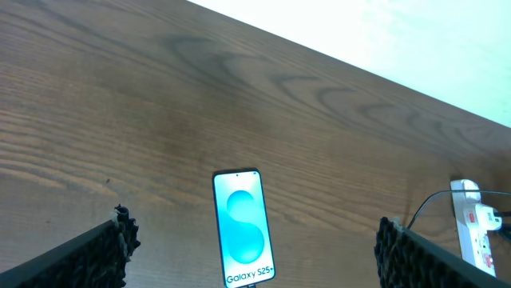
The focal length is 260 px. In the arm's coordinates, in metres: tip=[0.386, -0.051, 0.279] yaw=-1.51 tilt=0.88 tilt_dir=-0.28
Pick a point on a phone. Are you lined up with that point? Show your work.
Phone: at (242, 218)
Spot straight below the gripper: (176, 238)
Gap right in the image ≈ 0.090 m
Gap up in the image ≈ 0.029 m
Image right, in the arm's axes = (cos(yaw), sin(yaw)) = (cos(-1.51), sin(-1.51)) = (0.061, -0.998)
Image up, in the arm's axes = (-sin(yaw), cos(yaw)) = (0.998, 0.061)
Move = gap right * image right + gap up * image up = 0.090 * (0.061, -0.998) + 0.029 * (0.998, 0.061) = (0.034, -0.088) m
New position = tip + move = (0.386, -0.051) + (0.034, -0.088) = (0.420, -0.139) m
Distance to move = sqrt(0.034^2 + (-0.088)^2) = 0.094 m
Lined up (within 0.02 m)? 0.094 >= 0.02, so no
